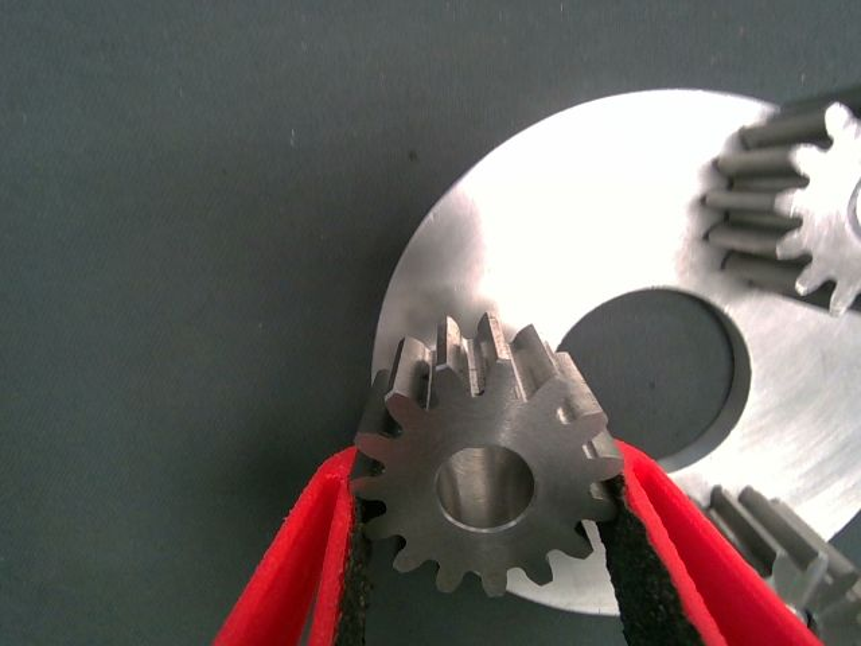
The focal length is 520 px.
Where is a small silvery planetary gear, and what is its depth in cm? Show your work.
Position in the image: (486, 413)
Opposite edges: (355, 441), (620, 469)
Size in pixels = sqrt((620 - 355)**2 + (469 - 441)**2) = 266 px
Real size ~ 4.0 cm
Depth = focal length * real size / size in pixels = 520 * 4.0 / 266 = 7.8 cm
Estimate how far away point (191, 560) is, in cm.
15.1
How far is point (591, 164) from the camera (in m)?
0.12
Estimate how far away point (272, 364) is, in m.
0.14
